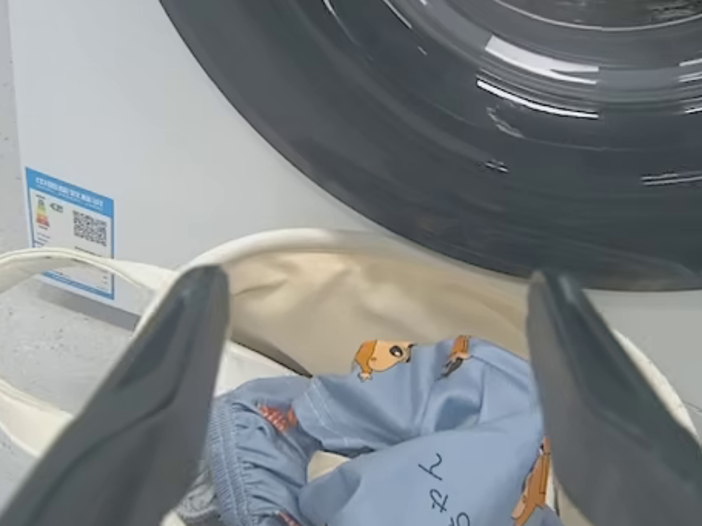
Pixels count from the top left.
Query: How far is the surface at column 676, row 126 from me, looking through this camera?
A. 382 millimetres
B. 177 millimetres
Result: A
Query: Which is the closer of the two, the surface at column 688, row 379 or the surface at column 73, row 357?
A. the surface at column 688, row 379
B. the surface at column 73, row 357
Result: A
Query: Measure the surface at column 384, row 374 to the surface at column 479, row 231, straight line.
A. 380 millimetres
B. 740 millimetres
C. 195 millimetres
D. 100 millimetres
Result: D
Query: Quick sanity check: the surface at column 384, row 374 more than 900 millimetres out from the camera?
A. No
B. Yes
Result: A
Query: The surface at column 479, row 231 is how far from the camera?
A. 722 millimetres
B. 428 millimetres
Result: B
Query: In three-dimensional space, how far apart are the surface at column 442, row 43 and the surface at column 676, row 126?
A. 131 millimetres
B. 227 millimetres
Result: A
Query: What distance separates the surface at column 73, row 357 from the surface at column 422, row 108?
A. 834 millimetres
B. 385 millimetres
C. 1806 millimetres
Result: B
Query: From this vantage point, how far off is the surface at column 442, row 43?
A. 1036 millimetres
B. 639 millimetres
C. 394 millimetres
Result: C
